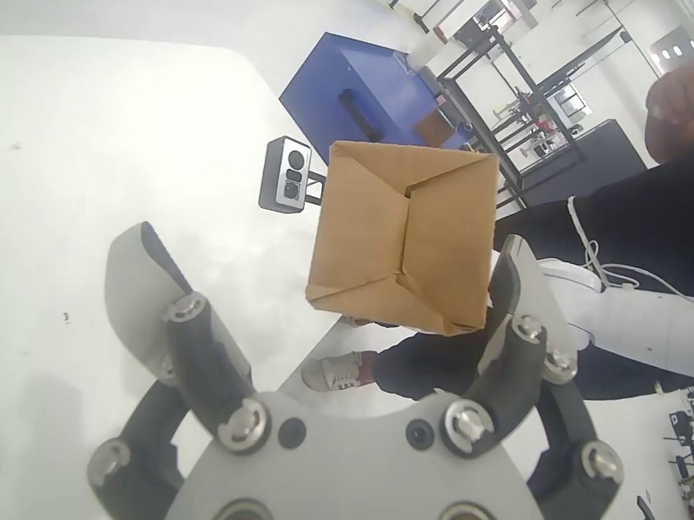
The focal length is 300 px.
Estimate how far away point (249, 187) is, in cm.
51.8
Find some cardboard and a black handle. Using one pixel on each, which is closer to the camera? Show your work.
Cardboard: at (407, 221), depth ≈ 14.7 cm
Black handle: at (345, 96), depth ≈ 69.5 cm
Compare the depths: 14.7 < 69.5
Closer to the camera: cardboard
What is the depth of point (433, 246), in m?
0.142
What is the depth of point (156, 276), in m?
0.080
